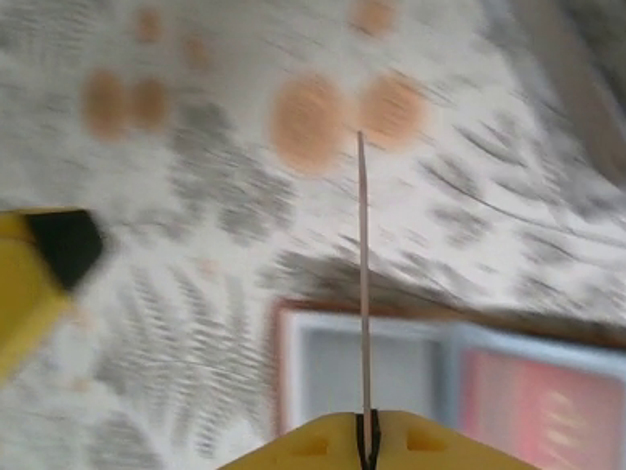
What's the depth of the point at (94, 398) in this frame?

approx. 393 millimetres

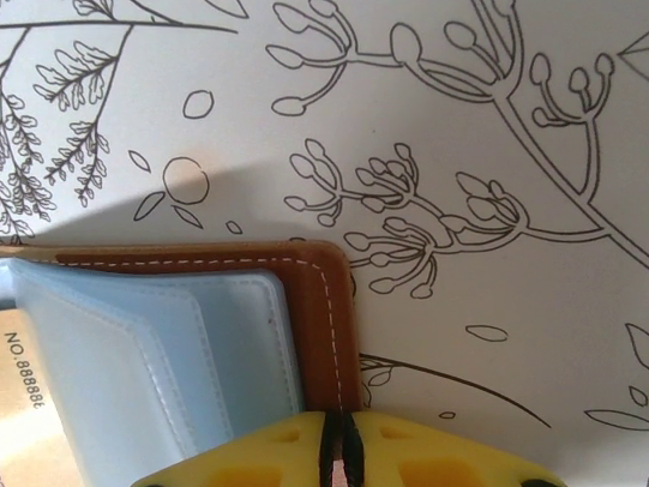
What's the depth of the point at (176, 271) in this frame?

approx. 88 millimetres

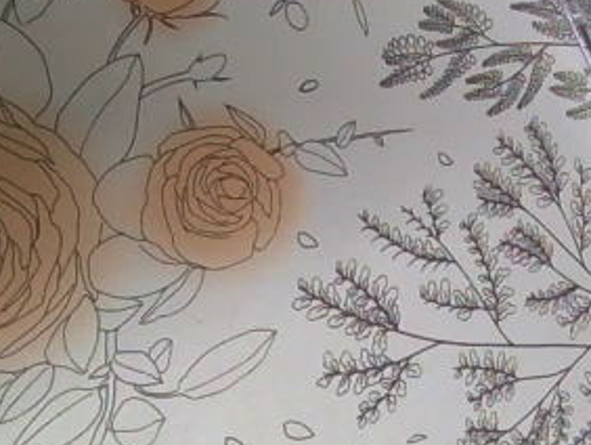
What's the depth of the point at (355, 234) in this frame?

approx. 166 millimetres

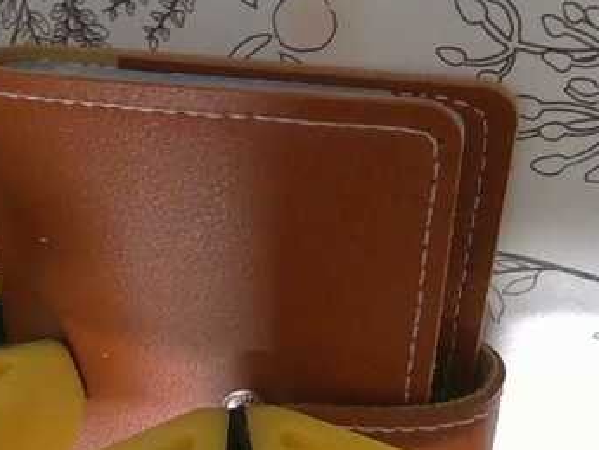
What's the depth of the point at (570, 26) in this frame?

approx. 89 millimetres

